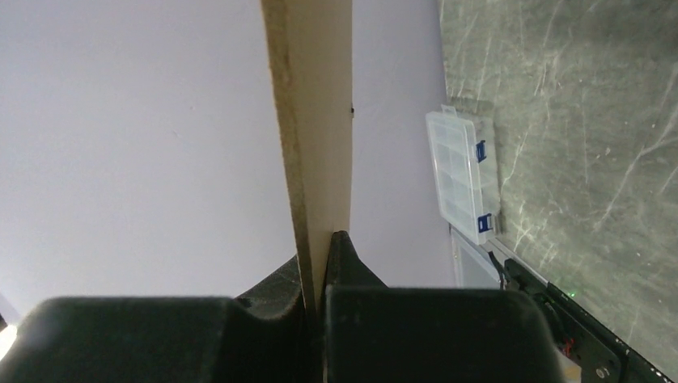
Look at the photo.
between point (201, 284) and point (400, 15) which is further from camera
Point (201, 284)
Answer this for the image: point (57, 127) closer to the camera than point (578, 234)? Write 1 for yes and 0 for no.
0
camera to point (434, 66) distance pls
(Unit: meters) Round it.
0.60 meters
